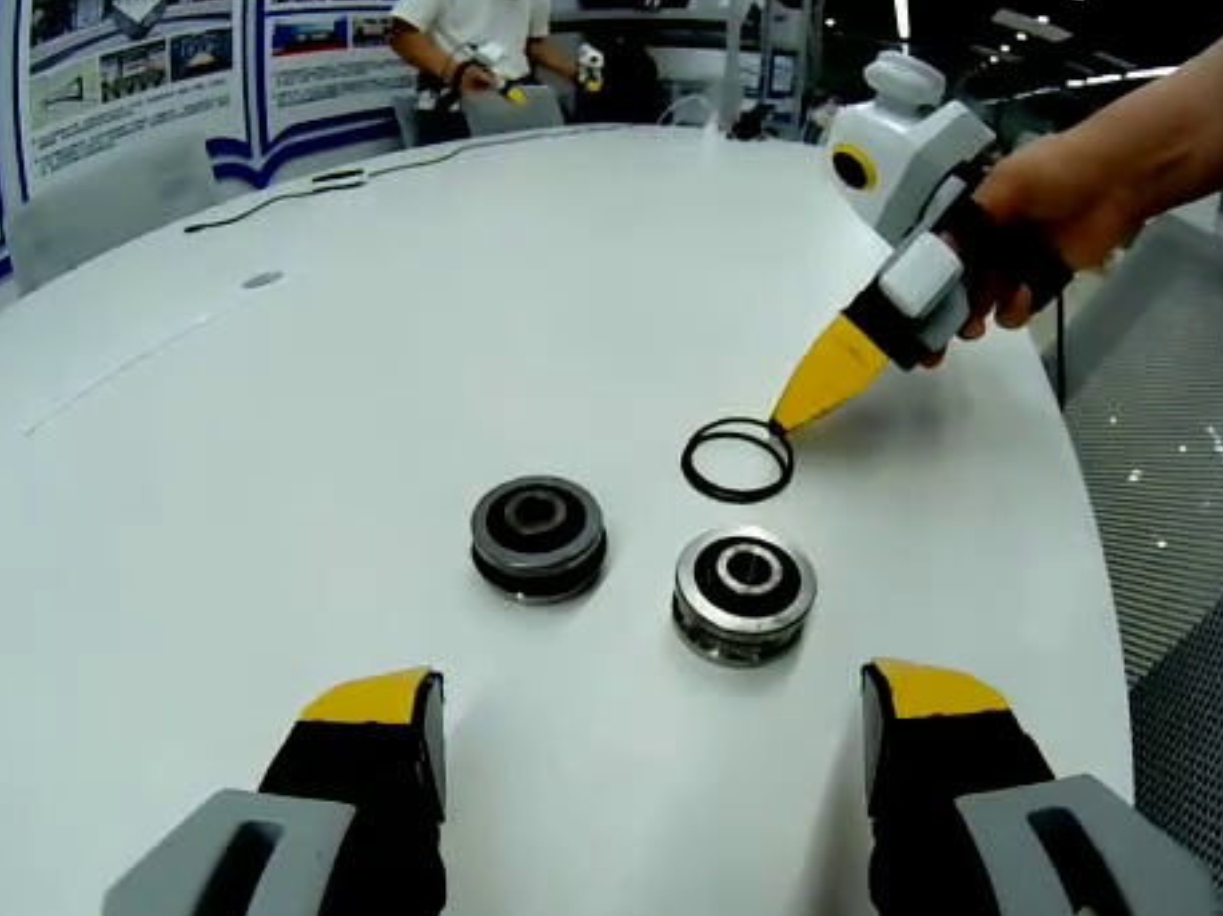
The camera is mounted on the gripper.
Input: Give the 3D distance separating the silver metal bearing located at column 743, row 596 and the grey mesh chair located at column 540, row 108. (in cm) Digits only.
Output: 170.0
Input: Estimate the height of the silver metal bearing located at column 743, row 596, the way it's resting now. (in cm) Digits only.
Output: 2.1
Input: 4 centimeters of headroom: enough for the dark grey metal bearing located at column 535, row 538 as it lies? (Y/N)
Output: Y
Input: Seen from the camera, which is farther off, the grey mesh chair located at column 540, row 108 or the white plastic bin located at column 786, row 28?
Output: white plastic bin
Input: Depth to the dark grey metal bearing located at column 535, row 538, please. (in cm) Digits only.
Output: 16.4
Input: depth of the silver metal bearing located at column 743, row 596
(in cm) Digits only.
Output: 14.7
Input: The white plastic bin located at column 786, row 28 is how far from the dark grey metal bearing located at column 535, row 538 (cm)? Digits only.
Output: 364.1
